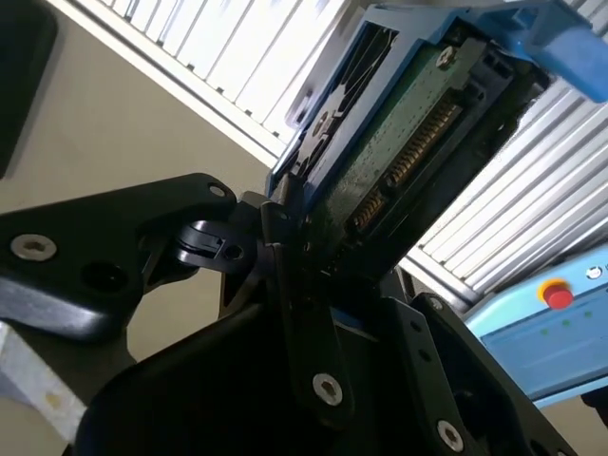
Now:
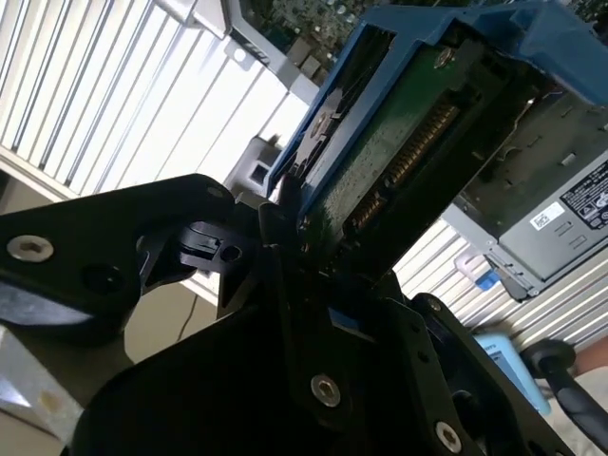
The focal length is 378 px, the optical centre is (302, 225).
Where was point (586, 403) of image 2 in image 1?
out of view
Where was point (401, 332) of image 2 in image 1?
on the gripper
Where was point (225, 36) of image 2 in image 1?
out of view
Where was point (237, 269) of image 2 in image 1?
on the gripper
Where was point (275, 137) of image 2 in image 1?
out of view
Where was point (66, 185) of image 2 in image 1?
[121, 22]
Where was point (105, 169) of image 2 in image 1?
out of view
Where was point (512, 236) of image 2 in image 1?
out of view
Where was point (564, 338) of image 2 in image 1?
out of view
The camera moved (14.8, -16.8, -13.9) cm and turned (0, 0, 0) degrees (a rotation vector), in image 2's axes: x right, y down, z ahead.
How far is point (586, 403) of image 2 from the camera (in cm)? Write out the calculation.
In image 1: out of view, so can't triangulate
Depth by eye ≈ 52.5 cm
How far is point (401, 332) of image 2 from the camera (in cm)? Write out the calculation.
In image 1: it moves with the camera, so can't triangulate
Depth by eye ≈ 9.2 cm
